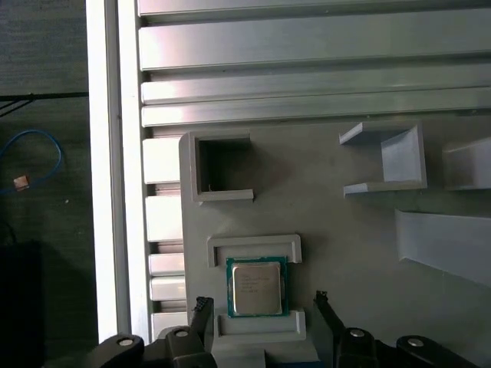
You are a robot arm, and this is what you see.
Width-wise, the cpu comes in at 3.7 cm.
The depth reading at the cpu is 18.5 cm.
